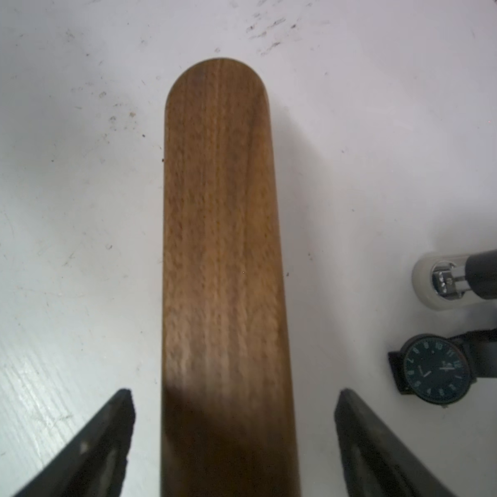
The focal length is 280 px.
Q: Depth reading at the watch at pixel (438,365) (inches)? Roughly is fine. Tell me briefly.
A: Maybe 7 inches.
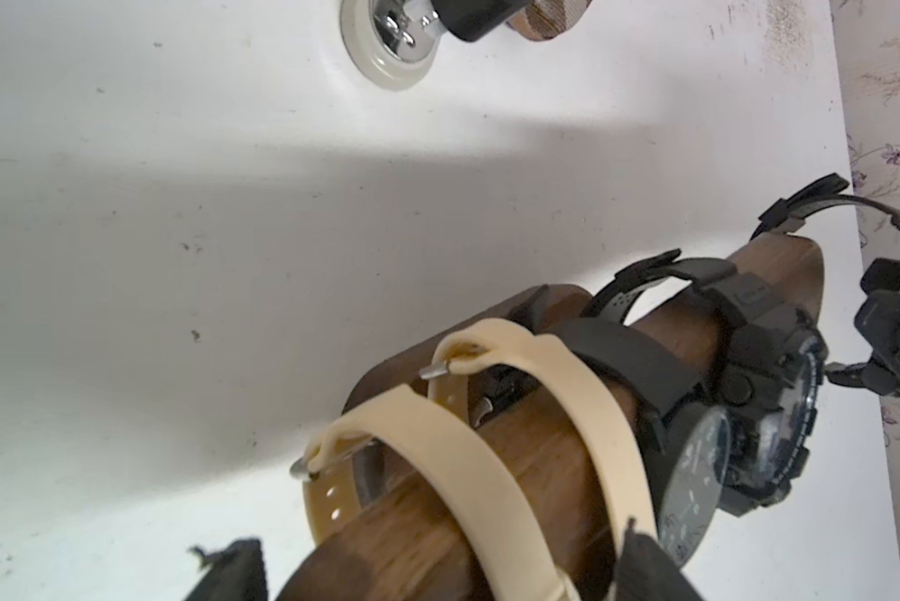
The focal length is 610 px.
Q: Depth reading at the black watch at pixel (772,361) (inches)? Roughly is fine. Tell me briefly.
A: Maybe 7 inches.
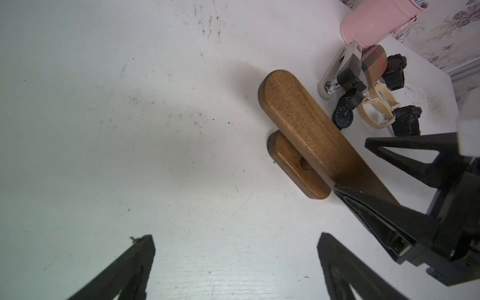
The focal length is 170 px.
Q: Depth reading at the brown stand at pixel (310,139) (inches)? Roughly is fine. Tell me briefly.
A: Maybe 8 inches.
